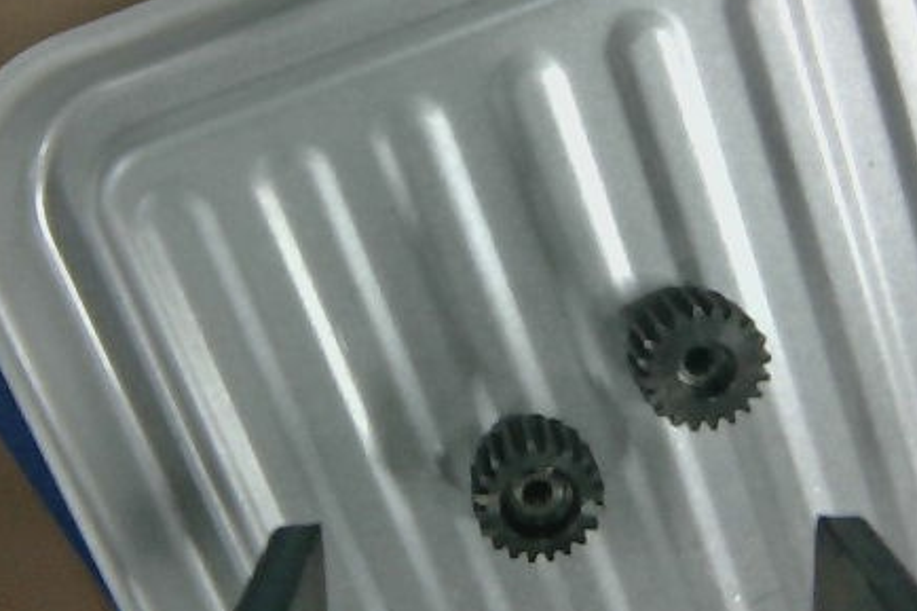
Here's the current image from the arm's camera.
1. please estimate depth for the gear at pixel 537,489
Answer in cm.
About 16.6 cm
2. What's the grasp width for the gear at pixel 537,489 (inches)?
About 0.9 in
